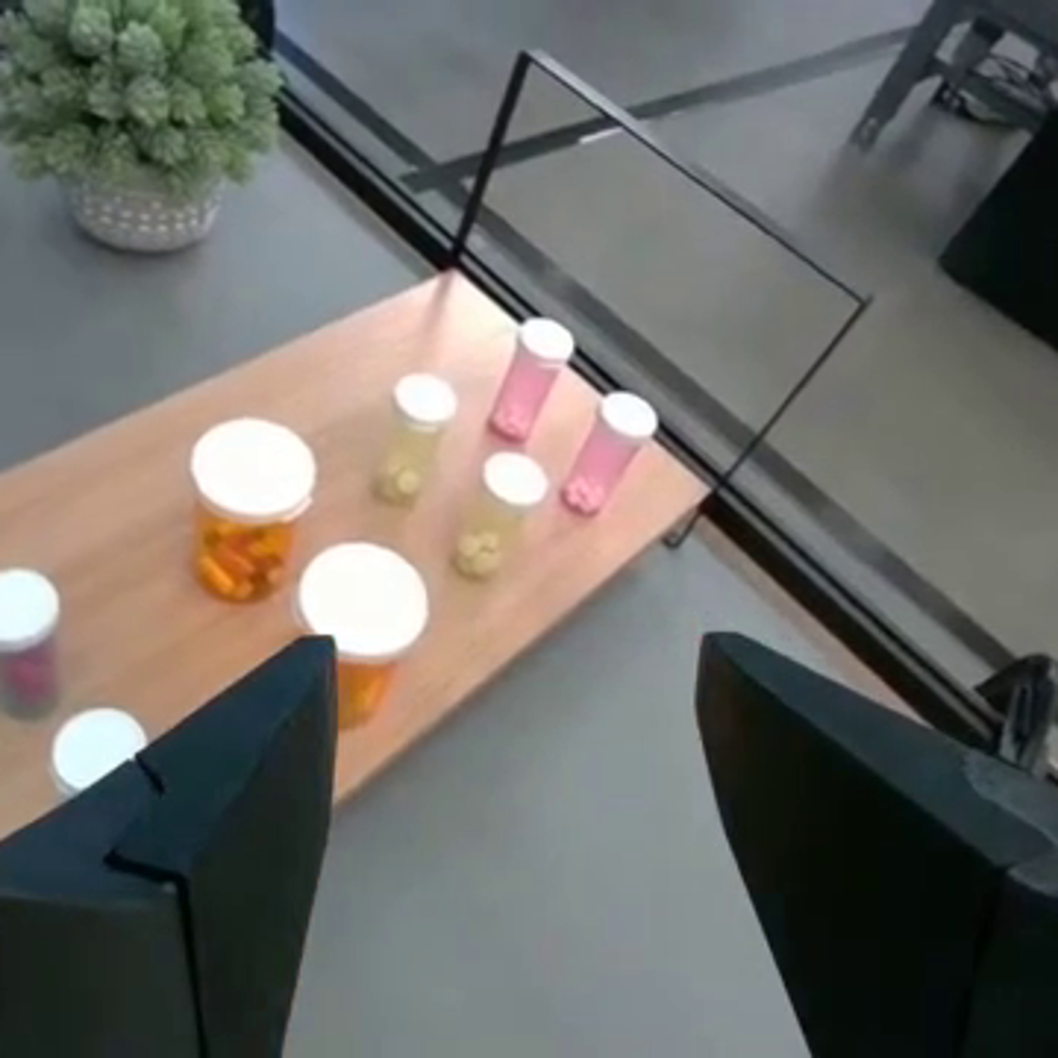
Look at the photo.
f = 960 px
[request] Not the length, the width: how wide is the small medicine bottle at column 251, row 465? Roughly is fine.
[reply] 4 centimetres.
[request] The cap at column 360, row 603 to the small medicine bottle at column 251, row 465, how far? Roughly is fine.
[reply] 7 centimetres.
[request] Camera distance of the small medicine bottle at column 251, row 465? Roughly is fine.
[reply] 35 centimetres.
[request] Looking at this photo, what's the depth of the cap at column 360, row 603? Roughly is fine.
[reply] 33 centimetres.
